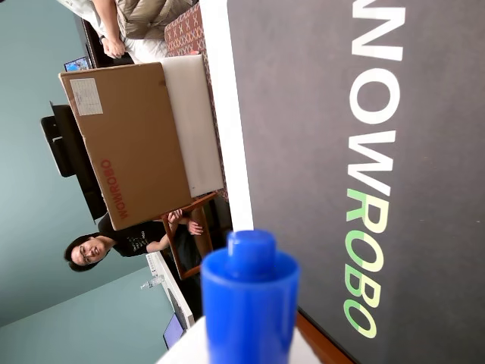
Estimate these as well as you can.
Would a ruler show the cardboard box as wider than 10cm? Write 1 for yes and 0 for no.
1
Using depth, how far is the cardboard box at [125, 145] from the grey mat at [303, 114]? Measure in centimetres.
53.9cm.
From the camera's point of view, is the seated person or the cardboard box farther away?
The seated person.
